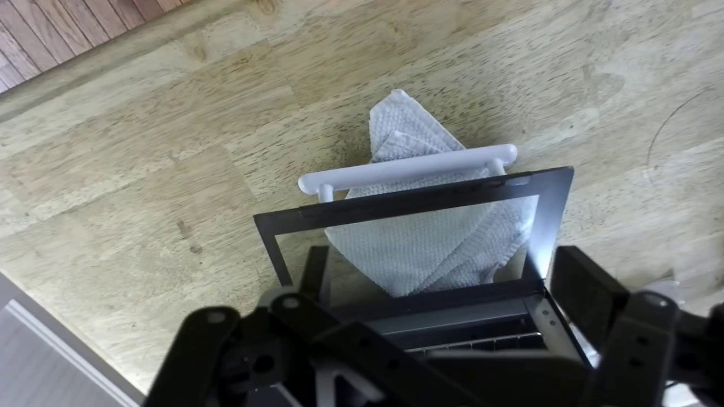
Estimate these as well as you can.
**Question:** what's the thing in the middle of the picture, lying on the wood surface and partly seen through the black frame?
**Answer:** it's a folded white textured cloth or paper towel.

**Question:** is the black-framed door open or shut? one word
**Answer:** open

**Question:** Depth estimate for the white bar handle at pixel (x=408, y=170), please. [metres]
**Answer:** ~0.374m

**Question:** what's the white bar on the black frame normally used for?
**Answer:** gripping and pulling

**Question:** Is the camera closer to the spot at pixel (x=54, y=168) than to the spot at pixel (x=225, y=299)? Reply YES or NO.
**Answer:** YES

